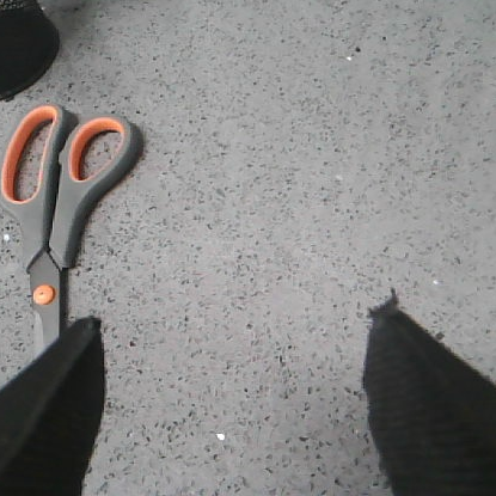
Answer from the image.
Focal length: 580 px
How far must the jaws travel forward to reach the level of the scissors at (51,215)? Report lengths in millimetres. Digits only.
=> 191
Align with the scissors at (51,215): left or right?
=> left
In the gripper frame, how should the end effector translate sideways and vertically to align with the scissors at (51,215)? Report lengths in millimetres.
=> left: 97 / down: 48
